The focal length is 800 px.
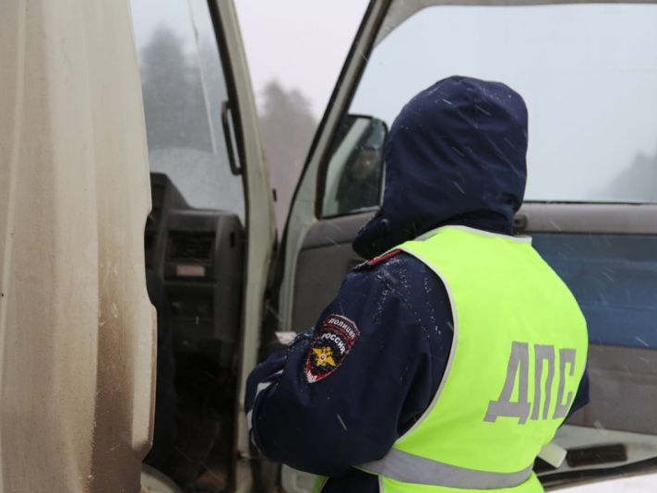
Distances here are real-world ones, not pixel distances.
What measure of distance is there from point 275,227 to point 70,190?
1.92 meters

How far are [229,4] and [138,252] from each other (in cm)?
166

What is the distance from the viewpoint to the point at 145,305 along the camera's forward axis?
54.9 inches

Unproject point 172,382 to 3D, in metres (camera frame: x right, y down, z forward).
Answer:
(-0.59, 0.52, 3.06)

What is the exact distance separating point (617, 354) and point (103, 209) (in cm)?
162

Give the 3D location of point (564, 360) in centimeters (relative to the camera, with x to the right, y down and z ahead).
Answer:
(48, 23, 164)

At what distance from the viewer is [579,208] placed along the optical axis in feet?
8.00

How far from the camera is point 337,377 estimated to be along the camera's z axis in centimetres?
141

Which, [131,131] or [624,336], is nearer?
[131,131]

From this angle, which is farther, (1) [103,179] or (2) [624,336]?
(2) [624,336]

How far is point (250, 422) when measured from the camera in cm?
158

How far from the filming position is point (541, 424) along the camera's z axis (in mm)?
1608

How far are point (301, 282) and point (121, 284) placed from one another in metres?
1.60

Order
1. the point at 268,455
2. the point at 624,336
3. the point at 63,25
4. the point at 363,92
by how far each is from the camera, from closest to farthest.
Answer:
the point at 63,25 < the point at 268,455 < the point at 624,336 < the point at 363,92

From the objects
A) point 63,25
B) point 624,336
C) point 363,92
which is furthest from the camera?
point 363,92

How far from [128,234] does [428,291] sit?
0.53 meters

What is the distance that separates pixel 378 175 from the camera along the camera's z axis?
9.26 ft

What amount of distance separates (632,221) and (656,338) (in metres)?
0.35

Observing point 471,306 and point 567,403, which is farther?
point 567,403

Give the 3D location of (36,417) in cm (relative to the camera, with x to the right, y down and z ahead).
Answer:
(-45, 26, 124)

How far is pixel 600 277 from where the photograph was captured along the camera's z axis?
237 cm

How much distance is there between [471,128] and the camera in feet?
5.13

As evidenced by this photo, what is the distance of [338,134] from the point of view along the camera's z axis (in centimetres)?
293
